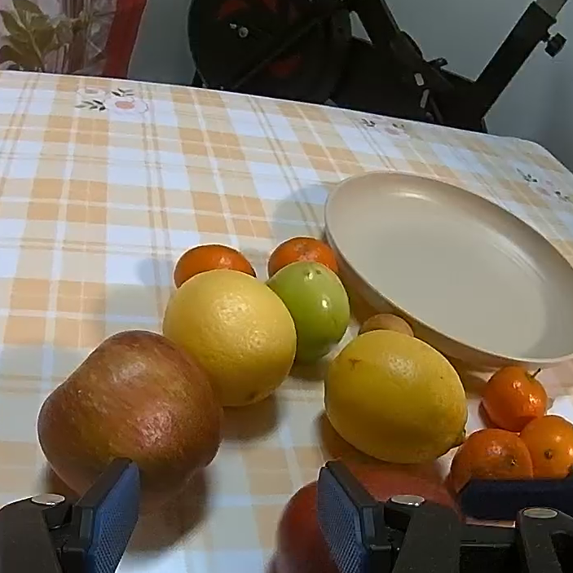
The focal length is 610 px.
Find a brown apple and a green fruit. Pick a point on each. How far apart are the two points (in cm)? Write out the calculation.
Brown apple: at (140, 401), depth ~ 19.2 cm
Green fruit: at (312, 294), depth ~ 27.8 cm
Difference across the image ~ 7.8 cm
Depth difference = 27.8 - 19.2 = 8.6 cm
Straight-line distance = sqrt(difference across the image**2 + depth difference**2) = sqrt(7.8**2 + 8.6**2) = 11.6 cm
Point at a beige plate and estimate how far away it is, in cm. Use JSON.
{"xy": [430, 250], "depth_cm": 39.7}
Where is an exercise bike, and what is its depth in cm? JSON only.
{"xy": [271, 11], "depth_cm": 132.2}
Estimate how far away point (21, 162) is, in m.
0.39
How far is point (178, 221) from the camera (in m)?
0.37
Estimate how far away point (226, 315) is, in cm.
24.2
